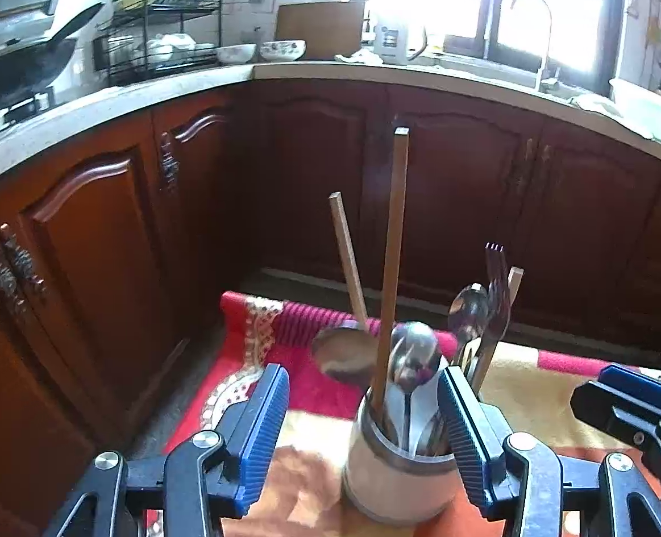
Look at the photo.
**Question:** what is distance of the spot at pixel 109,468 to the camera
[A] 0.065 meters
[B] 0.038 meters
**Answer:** A

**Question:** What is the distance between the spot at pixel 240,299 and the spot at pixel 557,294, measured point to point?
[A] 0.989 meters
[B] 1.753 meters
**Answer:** A

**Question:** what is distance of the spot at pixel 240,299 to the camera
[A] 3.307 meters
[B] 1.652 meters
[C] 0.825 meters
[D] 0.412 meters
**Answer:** D

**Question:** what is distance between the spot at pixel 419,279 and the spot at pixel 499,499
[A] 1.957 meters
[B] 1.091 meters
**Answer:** B

